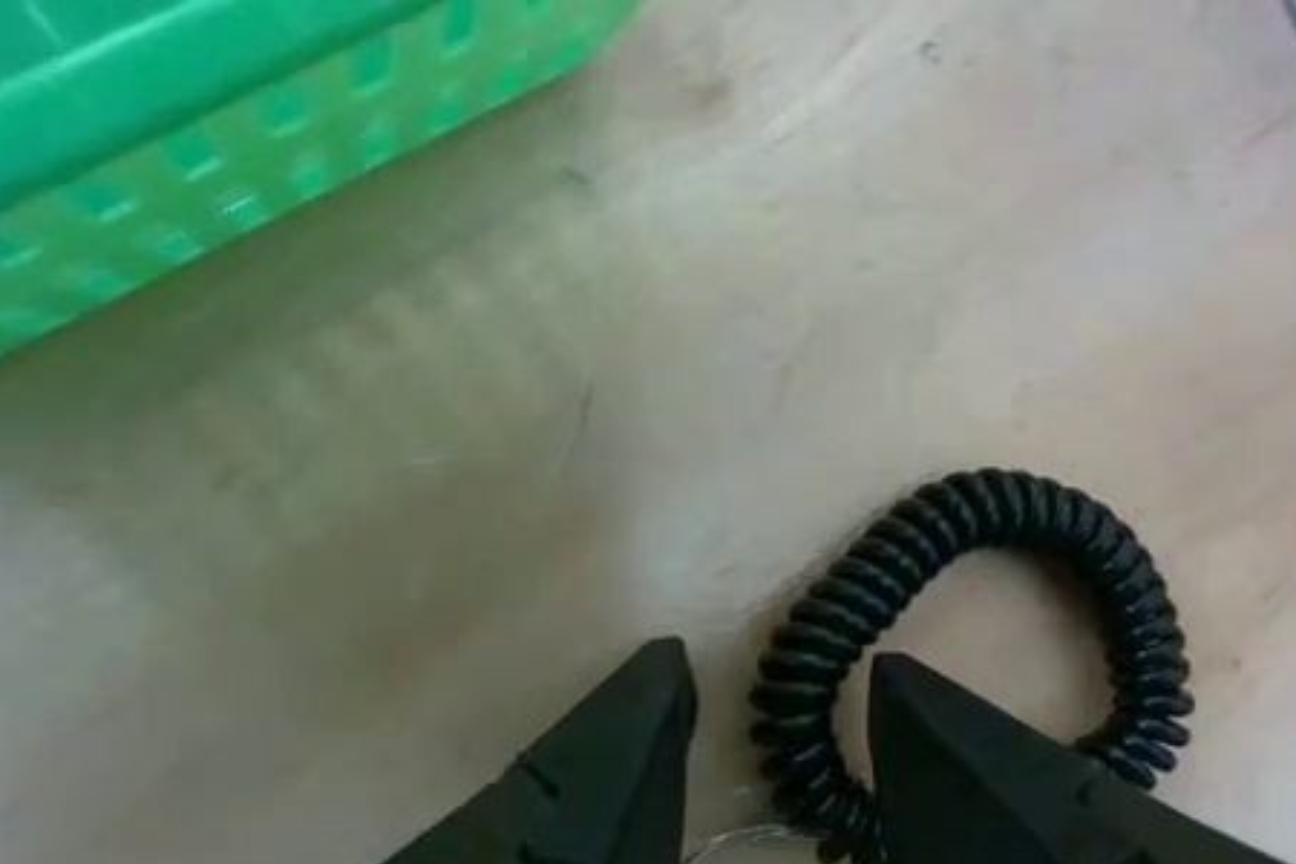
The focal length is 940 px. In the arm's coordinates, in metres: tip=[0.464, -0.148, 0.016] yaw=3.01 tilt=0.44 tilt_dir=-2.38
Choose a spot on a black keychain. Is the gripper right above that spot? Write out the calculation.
Black keychain: at (992, 649)
Going straight down, the gripper lands at: (782, 689)
Error right in the picture ≈ 0.025 m
Error up in the picture ≈ 0.004 m
Picture right, in the arm's axes = (cos(yaw), sin(yaw)) = (cos(3.01), sin(3.01)) = (-0.991, 0.131)
Picture up, in the arm's axes = (-sin(yaw), cos(yaw)) = (-0.131, -0.991)
Move = error right × picture right + error up × picture up = 0.025 × (-0.991, 0.131) + 0.004 × (-0.131, -0.991) = (-0.025, -0.001) m
New position = tip + move = (0.464, -0.148) + (-0.025, -0.001) = (0.439, -0.149) m
Distance to move = √((-0.025)² + (-0.001)²) = 0.025 m
Lined up (within 0.02 m)? 0.025 ≥ 0.02, so no
